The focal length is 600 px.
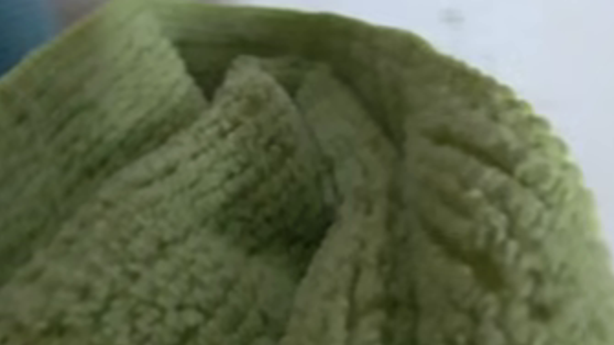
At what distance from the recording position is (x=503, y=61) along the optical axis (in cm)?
21.8

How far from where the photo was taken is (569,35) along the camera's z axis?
21.2 cm

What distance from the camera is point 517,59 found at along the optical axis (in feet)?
0.71

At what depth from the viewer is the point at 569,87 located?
22.0cm

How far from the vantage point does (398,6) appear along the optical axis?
21.2 centimetres

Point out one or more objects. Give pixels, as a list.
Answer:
- crumpled cloth (314, 283)
